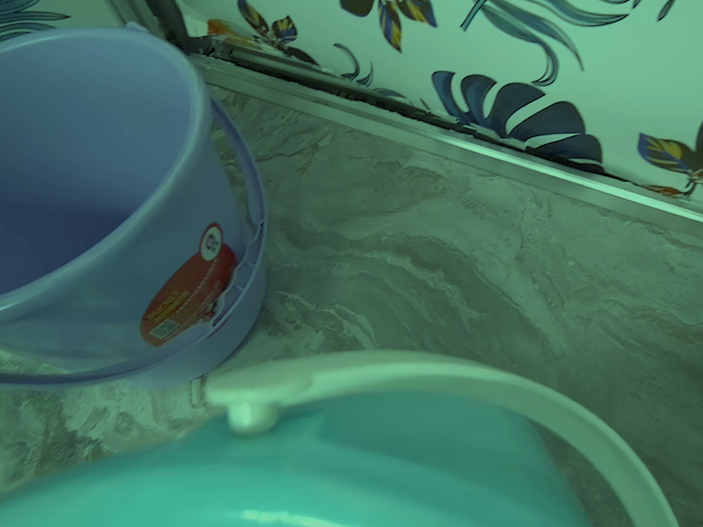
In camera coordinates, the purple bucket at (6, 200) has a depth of 0.351 meters.
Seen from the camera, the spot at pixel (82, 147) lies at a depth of 0.366 meters.
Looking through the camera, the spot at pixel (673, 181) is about 0.384 meters away.
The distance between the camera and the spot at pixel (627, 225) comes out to 0.369 meters.
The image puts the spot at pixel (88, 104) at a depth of 0.349 meters.
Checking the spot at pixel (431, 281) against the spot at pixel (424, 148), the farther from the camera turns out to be the spot at pixel (424, 148).
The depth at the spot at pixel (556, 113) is 0.407 meters.
